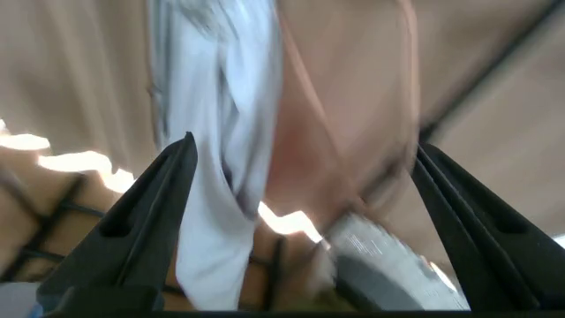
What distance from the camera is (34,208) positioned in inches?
34.79

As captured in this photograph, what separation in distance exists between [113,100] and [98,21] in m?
0.223

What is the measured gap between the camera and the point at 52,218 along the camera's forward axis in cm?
88.5

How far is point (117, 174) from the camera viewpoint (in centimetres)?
101.7

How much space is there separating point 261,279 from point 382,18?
2.716 feet

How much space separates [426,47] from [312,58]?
220mm

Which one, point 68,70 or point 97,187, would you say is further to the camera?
point 97,187

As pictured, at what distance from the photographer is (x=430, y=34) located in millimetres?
531

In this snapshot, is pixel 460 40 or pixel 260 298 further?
pixel 260 298

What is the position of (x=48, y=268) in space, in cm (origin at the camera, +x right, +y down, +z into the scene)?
(-66.9, 31.5, 81.8)

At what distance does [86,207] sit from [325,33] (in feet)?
2.969

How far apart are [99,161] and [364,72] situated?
92.2 cm

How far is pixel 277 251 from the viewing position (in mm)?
1025

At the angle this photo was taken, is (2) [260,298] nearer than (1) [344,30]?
No

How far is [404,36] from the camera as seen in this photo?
533 millimetres

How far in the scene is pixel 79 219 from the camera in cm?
90.7

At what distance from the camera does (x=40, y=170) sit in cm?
94.3

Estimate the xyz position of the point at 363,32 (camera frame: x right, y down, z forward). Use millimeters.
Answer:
(153, -237, 535)

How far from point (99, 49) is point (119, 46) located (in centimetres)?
5.1

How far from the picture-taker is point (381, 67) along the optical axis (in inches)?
23.12

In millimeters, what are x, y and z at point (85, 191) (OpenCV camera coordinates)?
(-654, 107, 955)
